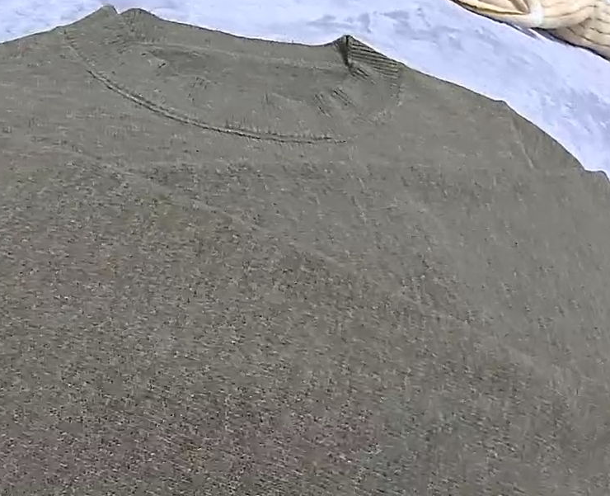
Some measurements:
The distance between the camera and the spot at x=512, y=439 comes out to 17 centimeters.
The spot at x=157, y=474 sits 12 centimeters from the camera.
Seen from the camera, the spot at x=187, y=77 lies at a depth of 24 centimeters.
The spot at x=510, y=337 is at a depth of 20 centimeters.
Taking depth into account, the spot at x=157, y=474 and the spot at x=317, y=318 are 8 centimeters apart.
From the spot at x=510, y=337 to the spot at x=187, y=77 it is 19 centimeters.
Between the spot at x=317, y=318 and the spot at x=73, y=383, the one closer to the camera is the spot at x=73, y=383.
